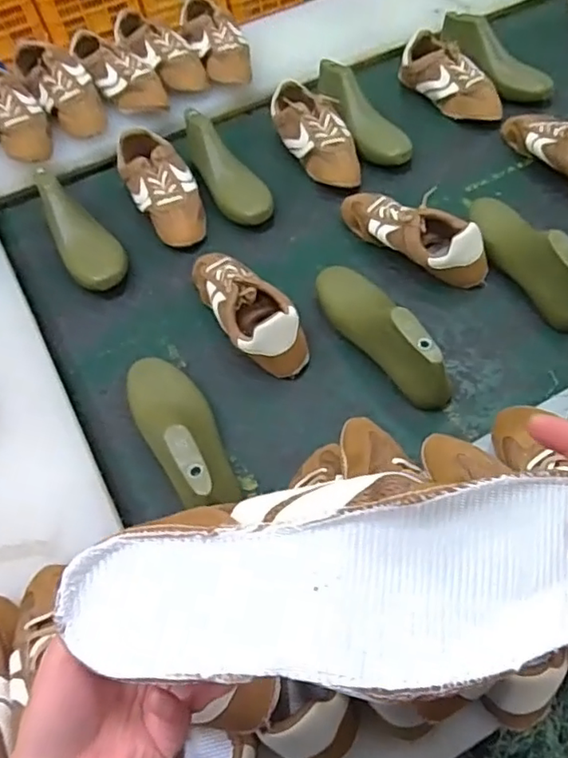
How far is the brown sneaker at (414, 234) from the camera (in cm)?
86.0
